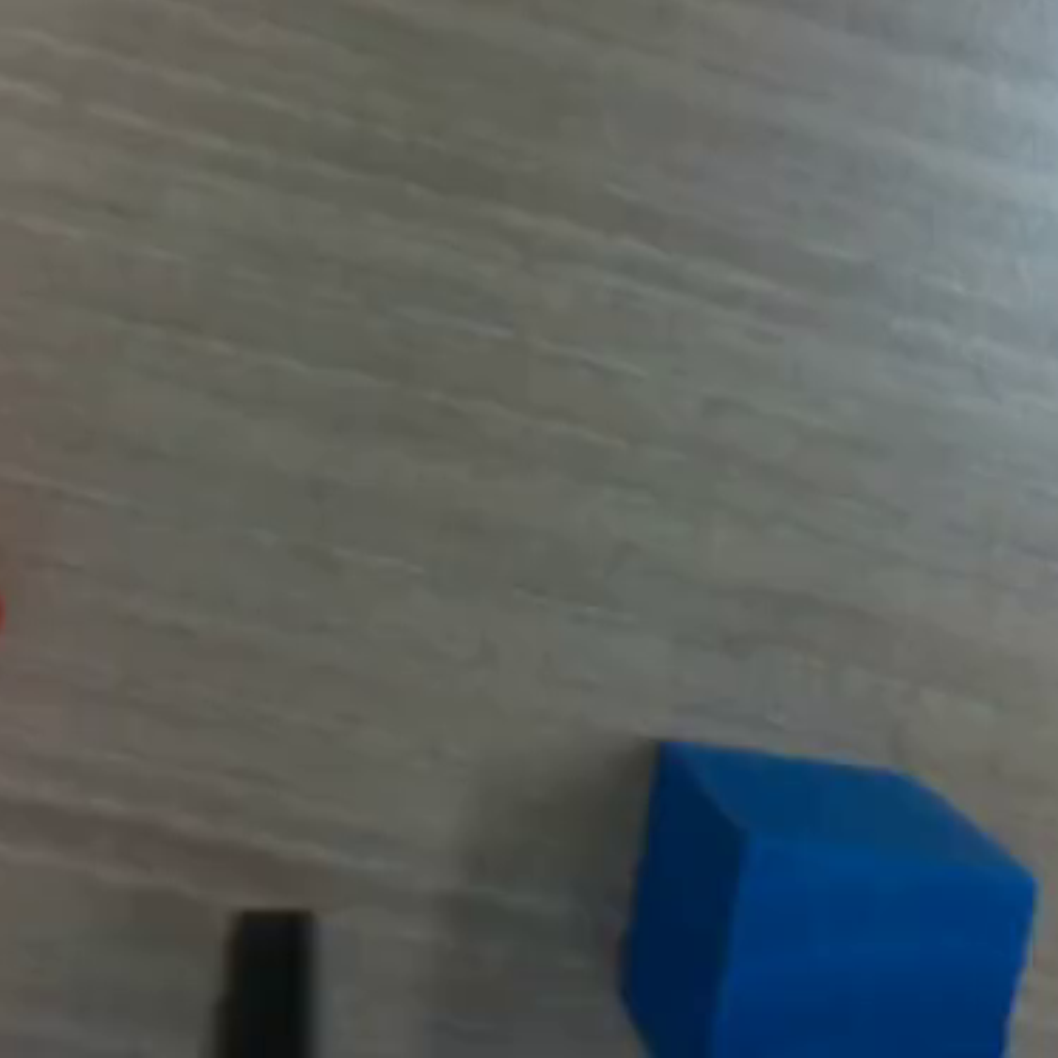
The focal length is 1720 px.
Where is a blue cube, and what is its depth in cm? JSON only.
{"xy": [825, 915], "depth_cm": 14.1}
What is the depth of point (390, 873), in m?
0.163
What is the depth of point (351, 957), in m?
0.163
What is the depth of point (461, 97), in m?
0.156
